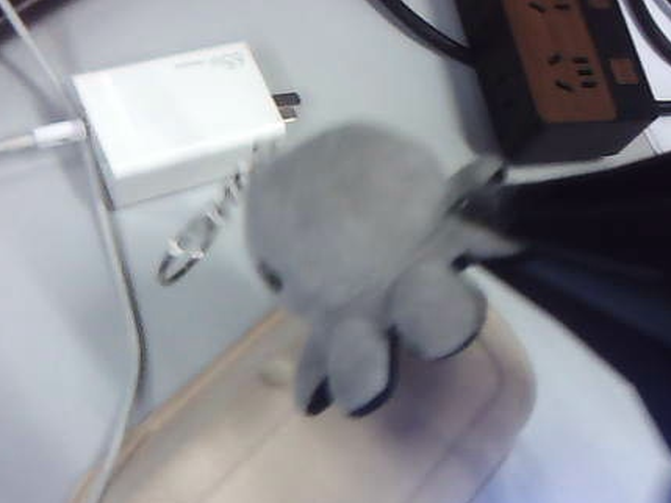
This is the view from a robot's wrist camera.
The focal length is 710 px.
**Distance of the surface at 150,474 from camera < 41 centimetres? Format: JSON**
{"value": true}

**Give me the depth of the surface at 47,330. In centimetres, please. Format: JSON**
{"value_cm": 26.6}

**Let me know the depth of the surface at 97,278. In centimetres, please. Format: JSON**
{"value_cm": 27.6}

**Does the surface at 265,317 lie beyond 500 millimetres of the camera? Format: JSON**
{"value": false}

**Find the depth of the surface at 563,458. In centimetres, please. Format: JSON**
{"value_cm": 29.7}

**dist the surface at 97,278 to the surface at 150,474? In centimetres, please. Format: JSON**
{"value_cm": 8.8}

